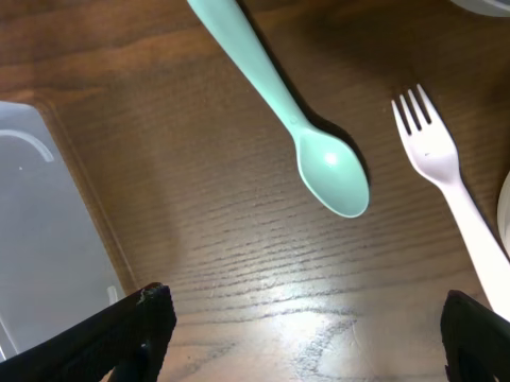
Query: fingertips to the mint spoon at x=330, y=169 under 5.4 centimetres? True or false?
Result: False
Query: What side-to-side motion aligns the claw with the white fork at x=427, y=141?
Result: 6.9 centimetres to the right
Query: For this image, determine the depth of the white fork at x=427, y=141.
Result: 19.4 centimetres
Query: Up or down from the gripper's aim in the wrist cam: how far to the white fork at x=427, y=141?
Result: 1.5 centimetres up
